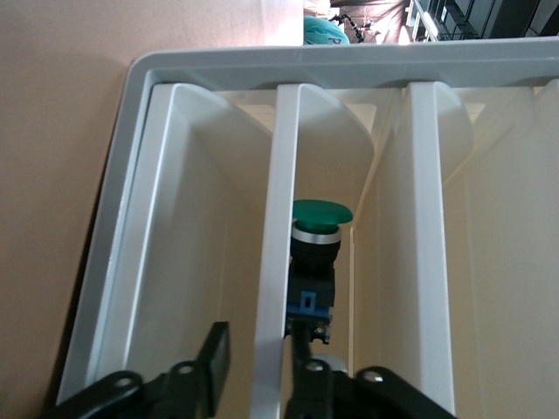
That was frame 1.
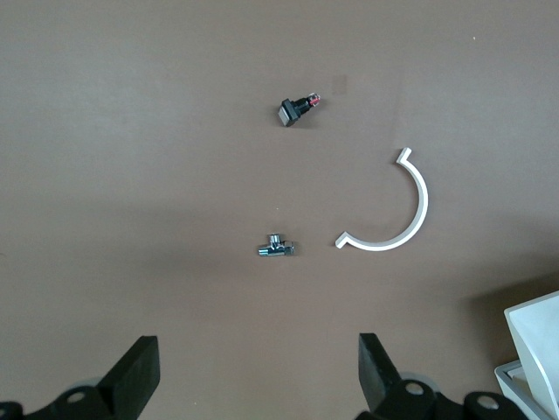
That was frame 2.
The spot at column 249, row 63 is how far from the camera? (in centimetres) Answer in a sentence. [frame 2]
The estimated depth of the spot at column 249, row 63 from the camera is 54.3 cm.
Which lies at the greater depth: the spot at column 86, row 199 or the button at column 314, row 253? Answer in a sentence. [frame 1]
Between the spot at column 86, row 199 and the button at column 314, row 253, the one lying at greater depth is the button at column 314, row 253.
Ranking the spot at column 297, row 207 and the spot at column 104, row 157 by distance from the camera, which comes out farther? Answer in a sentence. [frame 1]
Between the spot at column 297, row 207 and the spot at column 104, row 157, the more distant from the lens is the spot at column 297, row 207.
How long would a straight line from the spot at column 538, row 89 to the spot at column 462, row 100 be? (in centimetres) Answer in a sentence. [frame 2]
Measured in 3D, the distance from the spot at column 538, row 89 to the spot at column 462, row 100 is 11.4 cm.
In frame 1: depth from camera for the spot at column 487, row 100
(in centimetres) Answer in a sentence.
The depth of the spot at column 487, row 100 is 18.8 cm.
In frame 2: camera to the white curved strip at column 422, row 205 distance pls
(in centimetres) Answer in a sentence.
Seen from the camera, the white curved strip at column 422, row 205 lies at a depth of 54.8 cm.
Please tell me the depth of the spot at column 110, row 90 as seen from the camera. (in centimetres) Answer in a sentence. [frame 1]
Relative to the camera, the spot at column 110, row 90 sits at a depth of 17.1 cm.
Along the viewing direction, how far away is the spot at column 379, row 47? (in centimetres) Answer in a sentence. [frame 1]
The range from the camera to the spot at column 379, row 47 is 16.9 cm.
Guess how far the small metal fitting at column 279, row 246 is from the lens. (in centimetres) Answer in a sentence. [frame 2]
Looking through the camera, the small metal fitting at column 279, row 246 is about 57.3 cm away.
